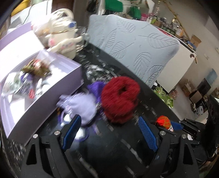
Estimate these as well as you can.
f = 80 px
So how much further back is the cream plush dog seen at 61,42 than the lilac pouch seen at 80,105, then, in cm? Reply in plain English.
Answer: 3.8 centimetres.
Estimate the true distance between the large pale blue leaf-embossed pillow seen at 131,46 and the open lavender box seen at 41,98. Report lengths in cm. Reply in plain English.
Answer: The distance is about 42.5 centimetres.
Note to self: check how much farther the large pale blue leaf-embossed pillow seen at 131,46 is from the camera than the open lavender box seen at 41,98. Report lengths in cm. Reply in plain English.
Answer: By about 26.3 centimetres.
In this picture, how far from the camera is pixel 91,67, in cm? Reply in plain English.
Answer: Roughly 26.5 centimetres.
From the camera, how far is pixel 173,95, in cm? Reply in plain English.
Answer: That's 132.6 centimetres.
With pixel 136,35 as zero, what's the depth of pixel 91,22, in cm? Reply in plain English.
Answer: About 30.9 centimetres further away.
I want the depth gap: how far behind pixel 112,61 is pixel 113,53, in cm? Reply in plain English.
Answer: Close to 11.6 centimetres.
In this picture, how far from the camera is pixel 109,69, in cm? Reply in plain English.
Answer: 27.4 centimetres or so.
